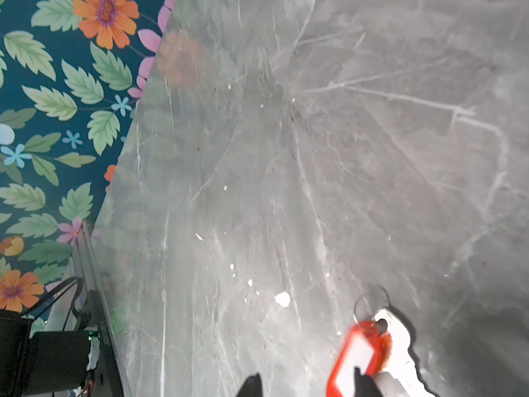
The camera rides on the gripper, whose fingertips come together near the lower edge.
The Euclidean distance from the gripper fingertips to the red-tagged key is 51 millimetres.
